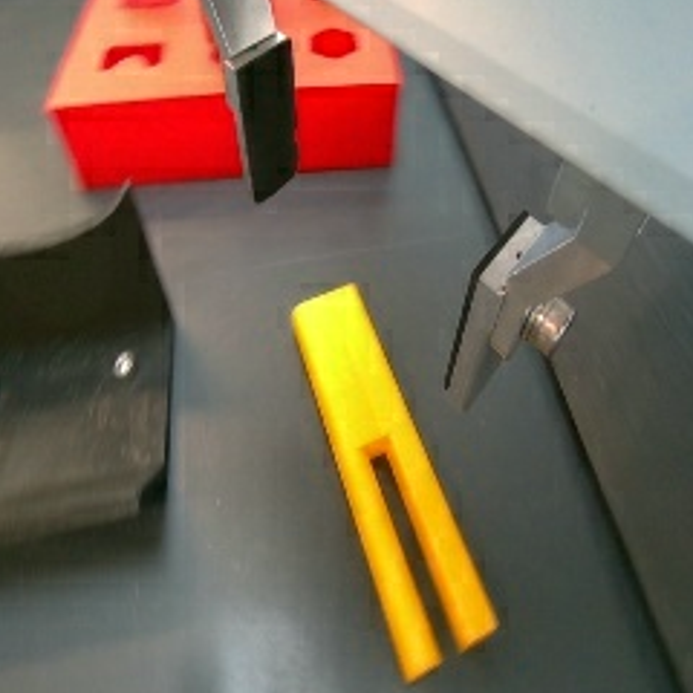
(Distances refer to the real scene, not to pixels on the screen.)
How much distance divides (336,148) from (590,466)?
22.1 centimetres

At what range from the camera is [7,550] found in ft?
0.664

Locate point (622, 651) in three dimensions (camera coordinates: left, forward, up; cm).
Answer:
(-11.5, 18.7, -9.5)

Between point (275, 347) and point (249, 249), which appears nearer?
point (275, 347)

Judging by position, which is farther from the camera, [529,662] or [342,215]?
[342,215]

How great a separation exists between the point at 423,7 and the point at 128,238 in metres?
0.190

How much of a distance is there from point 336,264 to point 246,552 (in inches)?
5.69

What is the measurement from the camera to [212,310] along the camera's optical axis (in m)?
0.270

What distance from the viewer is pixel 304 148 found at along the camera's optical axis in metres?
0.320

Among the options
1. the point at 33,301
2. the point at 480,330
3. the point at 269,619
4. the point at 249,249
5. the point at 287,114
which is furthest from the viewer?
the point at 249,249

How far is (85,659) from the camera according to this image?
18.2cm

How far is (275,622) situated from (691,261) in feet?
0.726

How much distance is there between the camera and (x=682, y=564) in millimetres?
182

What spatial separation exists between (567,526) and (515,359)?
0.073 m

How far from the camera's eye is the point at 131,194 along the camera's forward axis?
20.8cm

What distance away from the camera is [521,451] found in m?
0.229

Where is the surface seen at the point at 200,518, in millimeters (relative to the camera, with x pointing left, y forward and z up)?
(69, 211, -61)

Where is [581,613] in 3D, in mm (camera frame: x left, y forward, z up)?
(-101, 193, -86)

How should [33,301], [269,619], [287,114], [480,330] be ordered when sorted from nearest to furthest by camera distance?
[480,330], [287,114], [269,619], [33,301]

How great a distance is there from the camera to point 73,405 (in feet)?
0.755

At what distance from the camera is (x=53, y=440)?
22.0 centimetres

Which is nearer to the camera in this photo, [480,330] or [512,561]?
[480,330]
